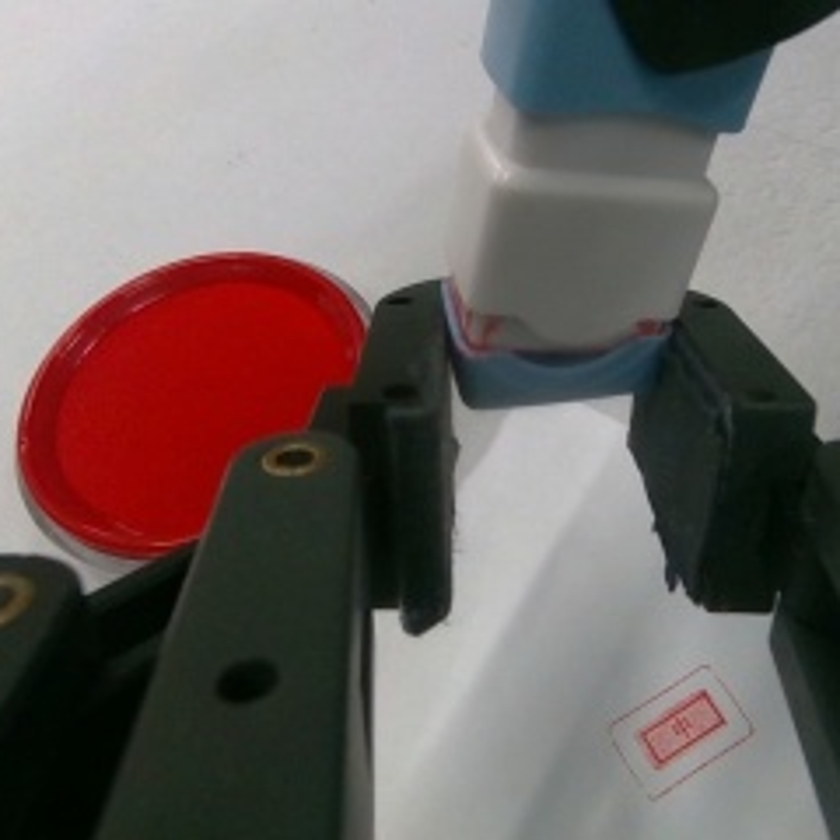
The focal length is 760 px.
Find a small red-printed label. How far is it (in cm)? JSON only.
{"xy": [680, 726], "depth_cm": 13.1}
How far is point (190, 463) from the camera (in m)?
0.15
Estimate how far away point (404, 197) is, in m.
0.21
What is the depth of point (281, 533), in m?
0.07
